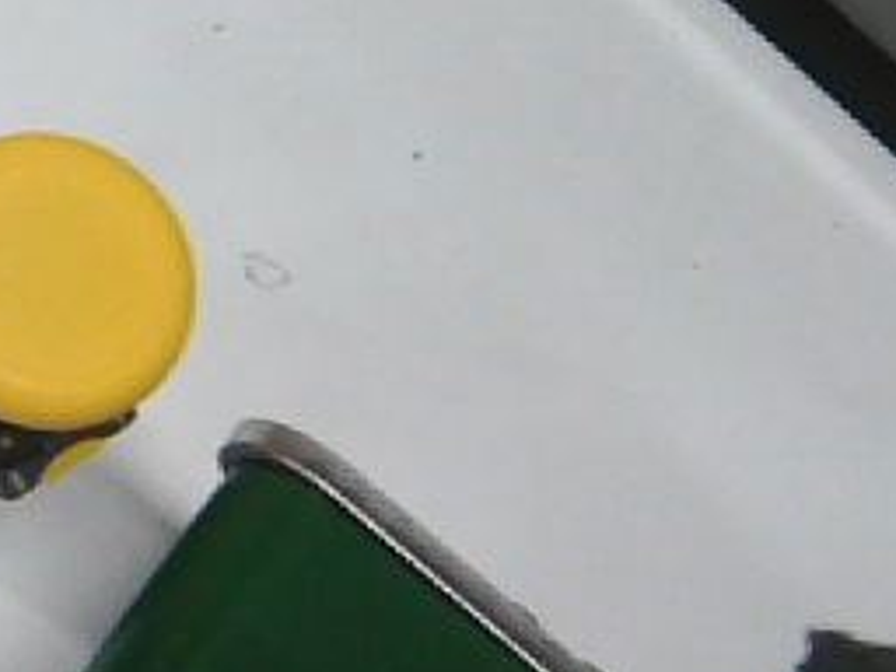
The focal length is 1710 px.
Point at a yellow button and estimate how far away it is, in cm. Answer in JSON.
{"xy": [47, 288], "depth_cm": 21.1}
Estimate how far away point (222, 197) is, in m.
0.306
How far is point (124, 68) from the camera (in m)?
0.306
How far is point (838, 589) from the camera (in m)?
0.330
